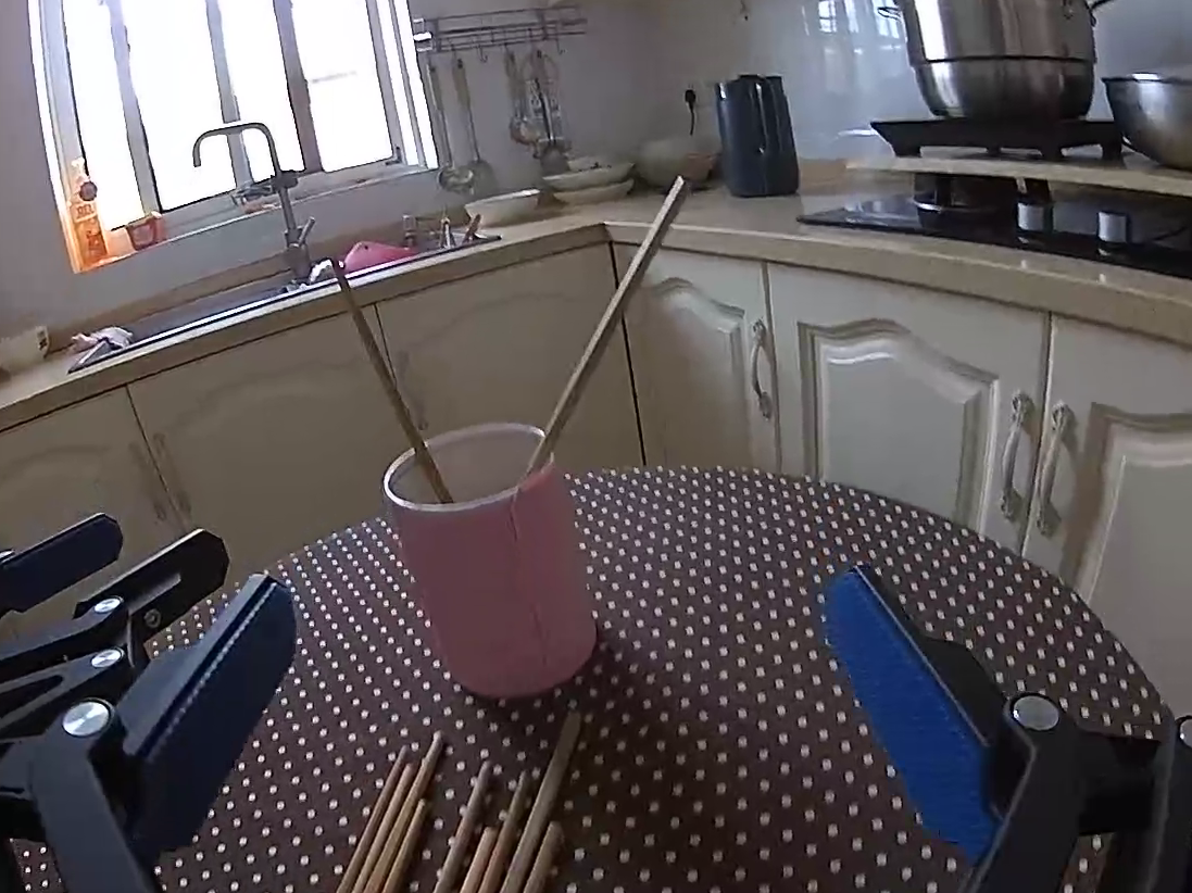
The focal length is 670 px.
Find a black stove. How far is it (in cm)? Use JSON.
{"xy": [1067, 229], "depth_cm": 57.5}
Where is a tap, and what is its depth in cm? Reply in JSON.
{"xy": [283, 180], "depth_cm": 133.7}
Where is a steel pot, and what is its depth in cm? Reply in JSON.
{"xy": [994, 14], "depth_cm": 59.6}
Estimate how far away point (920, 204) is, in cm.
82.9
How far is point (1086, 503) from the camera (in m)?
0.500
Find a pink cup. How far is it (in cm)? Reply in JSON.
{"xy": [493, 558], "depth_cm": 27.8}
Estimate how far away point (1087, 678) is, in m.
0.216
